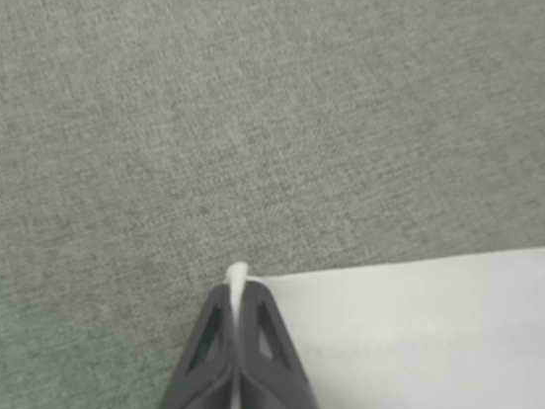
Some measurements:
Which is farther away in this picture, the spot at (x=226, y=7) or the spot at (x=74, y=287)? For the spot at (x=226, y=7) versus the spot at (x=74, y=287), the deeper object is the spot at (x=226, y=7).
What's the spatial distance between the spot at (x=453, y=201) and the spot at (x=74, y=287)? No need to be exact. Between the spot at (x=453, y=201) and the spot at (x=74, y=287), the distance is 7 cm.
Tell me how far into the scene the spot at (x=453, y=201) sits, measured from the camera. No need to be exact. The camera's distance to the spot at (x=453, y=201) comes out to 10 cm.
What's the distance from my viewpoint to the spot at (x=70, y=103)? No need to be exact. The range from the camera to the spot at (x=70, y=103) is 9 cm.
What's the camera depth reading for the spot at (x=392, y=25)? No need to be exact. Relative to the camera, the spot at (x=392, y=25) sits at a depth of 11 cm.
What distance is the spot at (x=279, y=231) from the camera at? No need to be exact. The distance between the lens and the spot at (x=279, y=231) is 9 cm.
